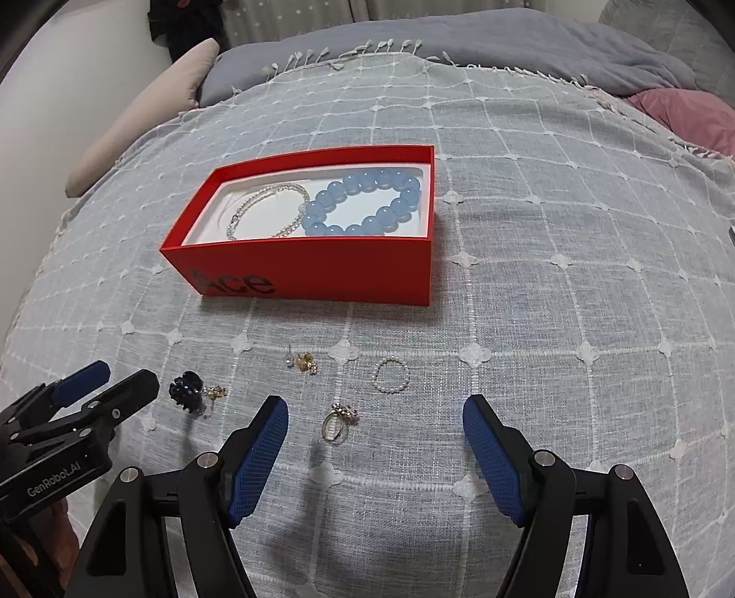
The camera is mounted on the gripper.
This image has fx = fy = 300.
Order the bed at pixel <520, 222> and the point at <144, 217> by distance to the camera: which is closest?
the bed at pixel <520, 222>
Order the point at <292, 528> and the point at <220, 510> by distance to the camera: which is closest?
the point at <220, 510>
Order the point at <513, 317> and the point at <527, 161> by distance to the camera: which is closest?
the point at <513, 317>
Order the point at <427, 497> and the point at <441, 409> by distance to the camera: which is closest?
the point at <427, 497>
Next, the distance between the point at <144, 217> and the bed at pixel <520, 222>. Report lengths in cm. No need to be exact. Spell it out.
forty-five centimetres
Please determine how far apart the point at <427, 497> and the point at <441, 409> are. Report lengths in cm. No need to be exact. Spell it out.
four centimetres
